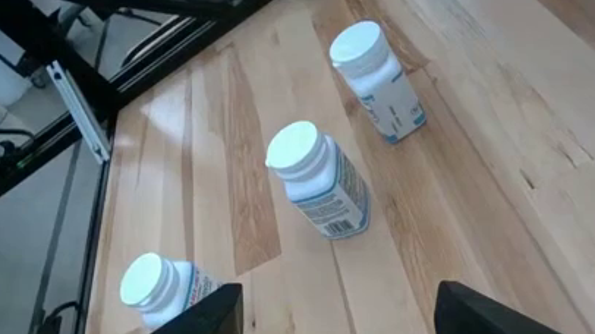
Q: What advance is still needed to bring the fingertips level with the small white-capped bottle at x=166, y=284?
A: Roughly 19.5 cm.
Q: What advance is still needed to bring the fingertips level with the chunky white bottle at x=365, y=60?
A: Roughly 25.3 cm.
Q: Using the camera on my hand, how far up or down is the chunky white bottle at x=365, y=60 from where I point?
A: Looks like 4.7 cm up.
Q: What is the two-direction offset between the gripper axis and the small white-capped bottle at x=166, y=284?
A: It's 10.0 cm to the left and 9.7 cm down.
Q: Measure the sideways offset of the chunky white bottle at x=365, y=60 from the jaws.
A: Around 3.8 cm to the right.
